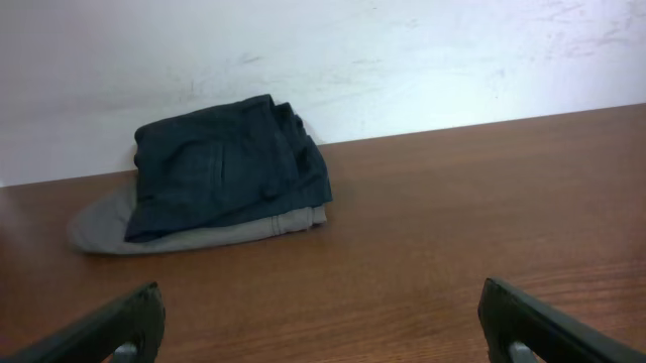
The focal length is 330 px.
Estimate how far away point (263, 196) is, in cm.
40.0
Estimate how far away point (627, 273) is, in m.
0.308
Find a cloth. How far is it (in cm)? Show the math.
Pixel: (229, 161)
Edge pixels: (137, 184), (314, 145)
Apparent size = sqrt((314 - 137)**2 + (184 - 145)**2) = 181 px
Physical size ~ 24.7 cm
Distance = focal length * physical size / apparent size = 330 * 24.7 / 181 = 45.0 cm
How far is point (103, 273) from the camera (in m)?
0.374
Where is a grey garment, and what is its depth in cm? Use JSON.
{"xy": [97, 226], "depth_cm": 38.7}
